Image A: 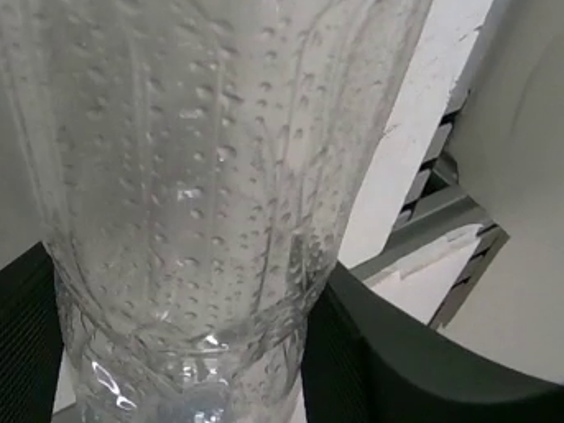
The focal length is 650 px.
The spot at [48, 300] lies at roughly 121 mm from the camera.
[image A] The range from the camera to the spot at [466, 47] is 218 mm.
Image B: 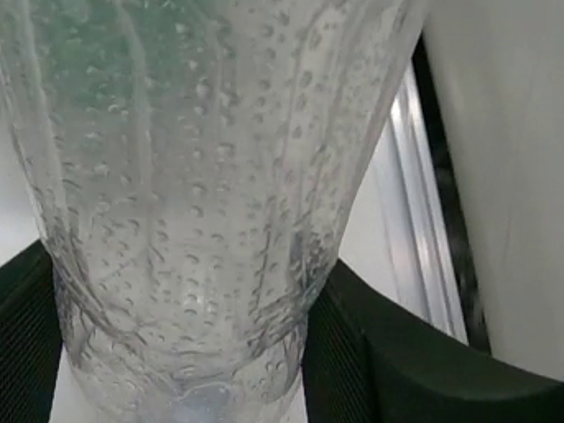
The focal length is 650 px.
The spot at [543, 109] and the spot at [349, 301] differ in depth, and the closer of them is the spot at [349, 301].
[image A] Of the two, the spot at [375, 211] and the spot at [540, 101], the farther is the spot at [540, 101].
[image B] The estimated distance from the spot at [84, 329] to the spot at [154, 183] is 43 mm.
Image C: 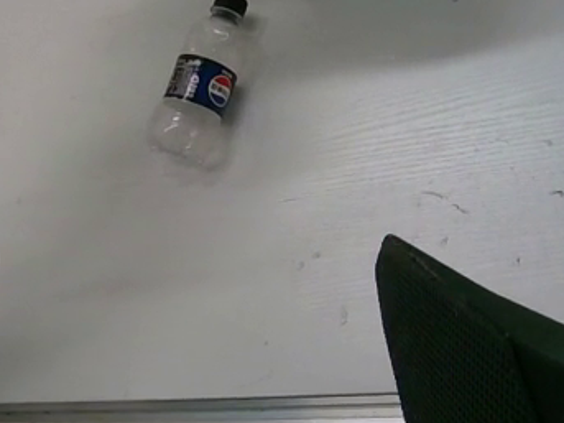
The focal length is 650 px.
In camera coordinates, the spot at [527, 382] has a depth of 84 mm.
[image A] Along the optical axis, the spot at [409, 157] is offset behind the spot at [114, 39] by 172 mm.
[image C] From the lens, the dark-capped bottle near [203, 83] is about 536 mm away.
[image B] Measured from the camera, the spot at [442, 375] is 74 mm away.
